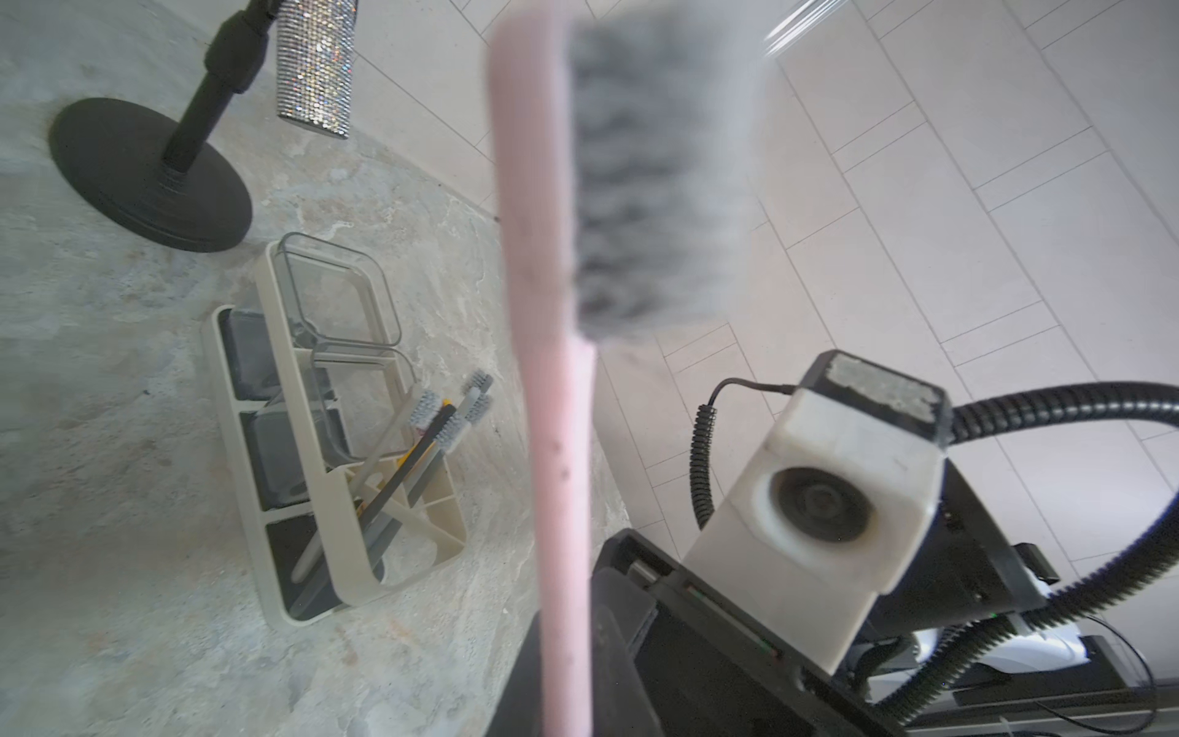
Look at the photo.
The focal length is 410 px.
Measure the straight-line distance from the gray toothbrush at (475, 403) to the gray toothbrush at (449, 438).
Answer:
0.025 m.
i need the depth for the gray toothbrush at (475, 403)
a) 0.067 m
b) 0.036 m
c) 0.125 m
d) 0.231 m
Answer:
d
